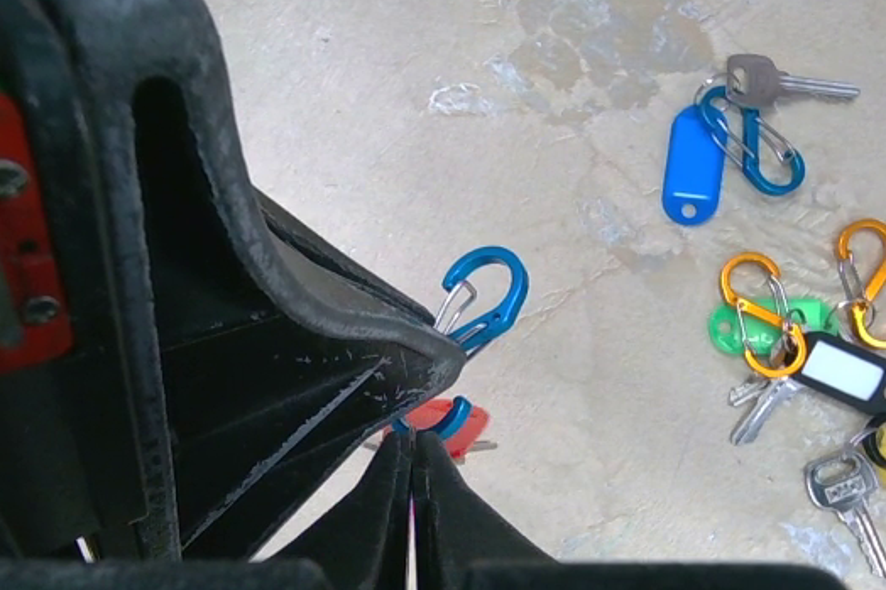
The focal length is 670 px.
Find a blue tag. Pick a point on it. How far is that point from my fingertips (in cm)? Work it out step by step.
Where the fingertips would meet: at (411, 446), depth ≈ 15.0 cm
Blue tag: at (697, 159), depth ≈ 26.4 cm
Ahead = object depth - fingertip depth = 26.4 - 15.0 = 11.4 cm
Right of the fingertips ≈ 11.4 cm
Down from the fingertips ≈ -10.2 cm
Total distance = sqrt(ahead^2 + right^2 + down^2) = sqrt(11.4^2 + 11.4^2 + (-10.2)^2) = 19.1 cm
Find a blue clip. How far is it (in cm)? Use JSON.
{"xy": [475, 333], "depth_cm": 16.9}
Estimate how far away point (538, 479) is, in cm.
27.3
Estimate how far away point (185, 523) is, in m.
0.111
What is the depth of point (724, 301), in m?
0.265
